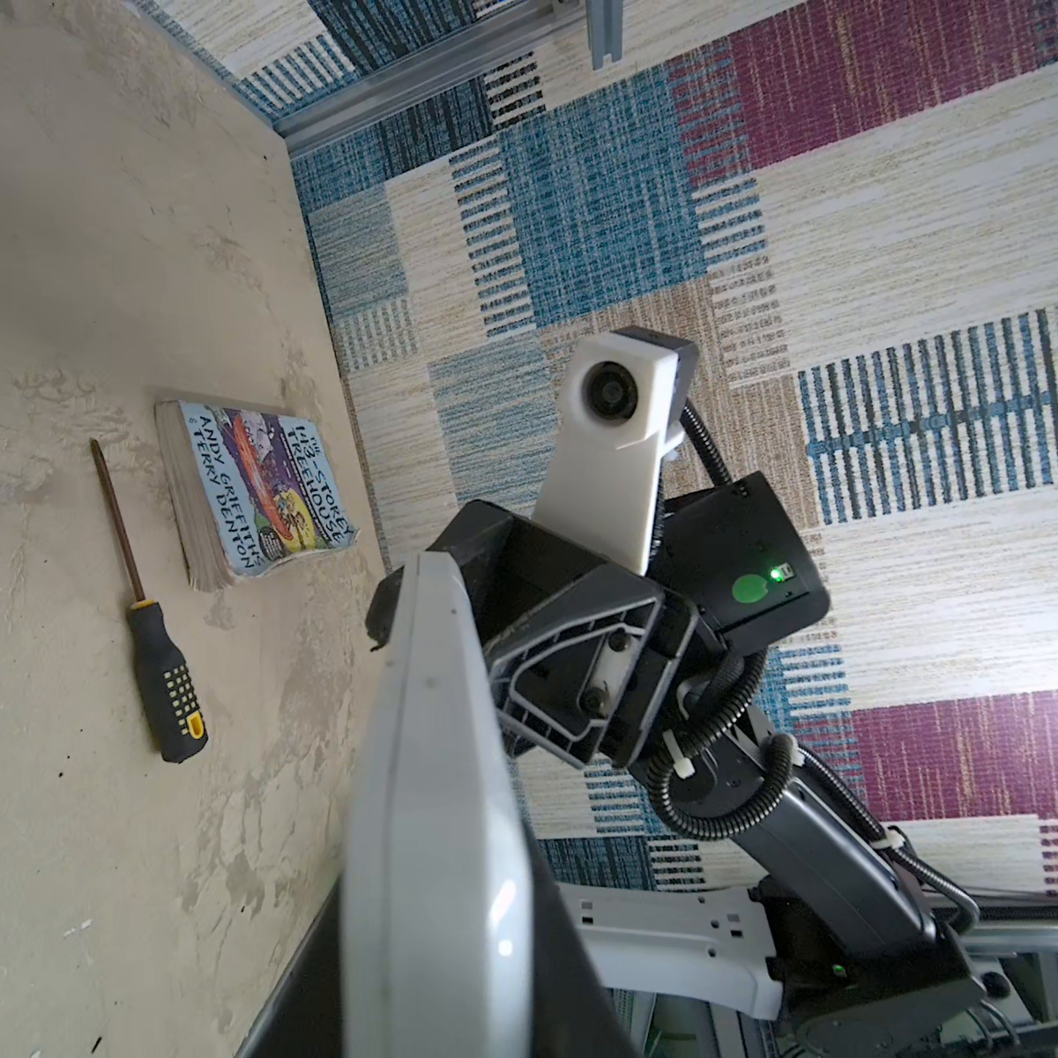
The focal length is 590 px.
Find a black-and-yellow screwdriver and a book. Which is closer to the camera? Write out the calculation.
Black-and-yellow screwdriver: at (158, 663), depth ~ 35.8 cm
Book: at (258, 509), depth ~ 47.1 cm
Depths: 35.8 < 47.1
Answer: black-and-yellow screwdriver
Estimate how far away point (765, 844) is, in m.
0.347
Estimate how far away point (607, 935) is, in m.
0.430
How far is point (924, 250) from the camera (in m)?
0.586
